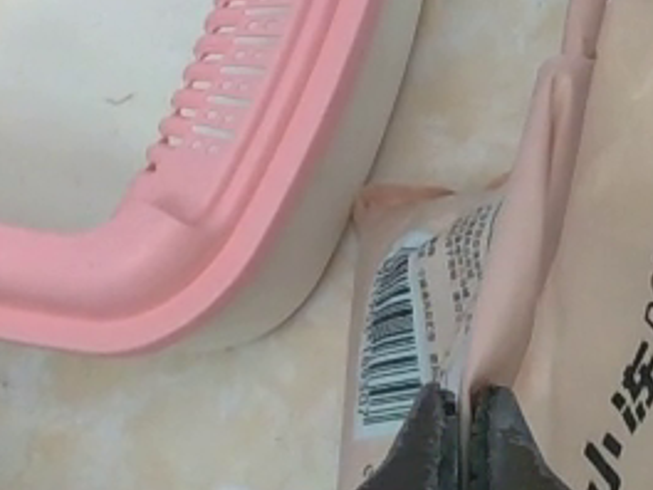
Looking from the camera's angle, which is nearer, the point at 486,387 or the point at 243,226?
the point at 486,387

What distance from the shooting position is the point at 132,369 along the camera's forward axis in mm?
460

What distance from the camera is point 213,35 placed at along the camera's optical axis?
0.387 meters

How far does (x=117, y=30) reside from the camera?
0.552 m

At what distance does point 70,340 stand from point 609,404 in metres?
0.257

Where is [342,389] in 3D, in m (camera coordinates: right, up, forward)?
(0.007, -0.060, 0.400)

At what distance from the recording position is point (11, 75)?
58.3cm

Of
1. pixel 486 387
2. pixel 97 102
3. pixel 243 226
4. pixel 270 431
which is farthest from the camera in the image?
pixel 97 102

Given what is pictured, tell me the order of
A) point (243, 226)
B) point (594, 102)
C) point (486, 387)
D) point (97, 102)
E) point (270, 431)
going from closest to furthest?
point (486, 387) < point (594, 102) < point (243, 226) < point (270, 431) < point (97, 102)

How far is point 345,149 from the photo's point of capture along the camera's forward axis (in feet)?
1.283

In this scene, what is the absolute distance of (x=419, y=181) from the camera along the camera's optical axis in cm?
41.9

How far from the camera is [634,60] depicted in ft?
0.566

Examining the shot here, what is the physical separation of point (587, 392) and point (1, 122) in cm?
48.4

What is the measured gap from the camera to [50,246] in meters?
0.362

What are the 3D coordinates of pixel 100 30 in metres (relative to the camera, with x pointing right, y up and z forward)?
(-0.122, 0.117, 0.560)

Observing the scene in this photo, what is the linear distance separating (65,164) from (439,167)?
21.7 centimetres

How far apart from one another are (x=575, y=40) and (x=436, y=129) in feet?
0.834

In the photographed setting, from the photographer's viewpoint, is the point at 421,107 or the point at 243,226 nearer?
the point at 243,226

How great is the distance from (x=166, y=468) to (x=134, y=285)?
11.3 cm

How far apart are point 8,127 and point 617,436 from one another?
47.9 cm

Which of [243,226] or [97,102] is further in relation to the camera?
[97,102]

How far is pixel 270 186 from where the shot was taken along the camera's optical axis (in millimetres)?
353

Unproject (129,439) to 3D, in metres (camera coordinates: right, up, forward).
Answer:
(-0.087, -0.087, 0.446)
